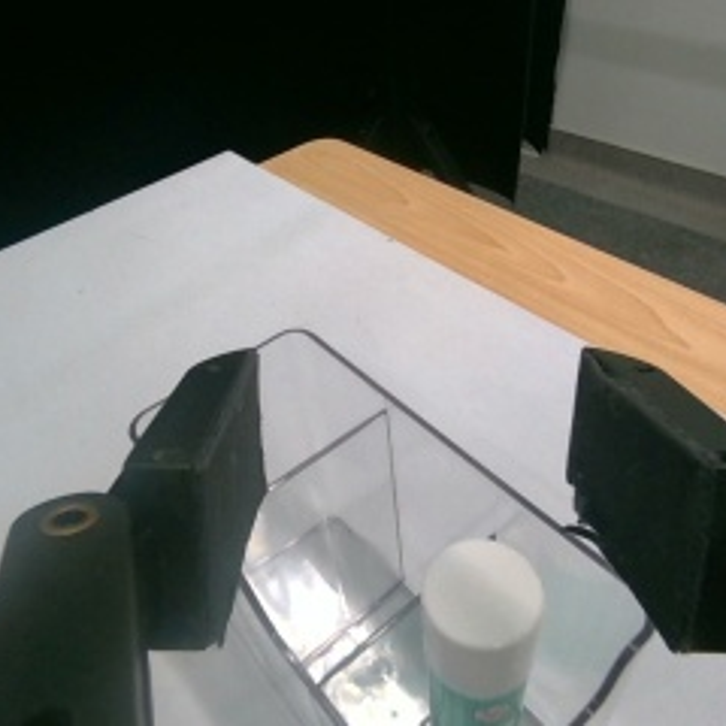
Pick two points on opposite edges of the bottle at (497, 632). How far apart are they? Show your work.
Real size ≈ 2.4 cm
Edges: (425, 632), (539, 632)
Apparent size = 539 - 425 = 114 px
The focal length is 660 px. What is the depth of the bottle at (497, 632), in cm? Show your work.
Distance from the camera = focal length * real size / apparent size = 660 * 2.4 / 114 = 13.9 cm
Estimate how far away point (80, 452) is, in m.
0.308
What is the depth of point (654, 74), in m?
1.540
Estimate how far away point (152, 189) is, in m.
0.495
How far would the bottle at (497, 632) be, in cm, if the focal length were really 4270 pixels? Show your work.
Distance from the camera = focal length * real size / apparent size = 4270 * 2.4 / 114 = 89.9 cm
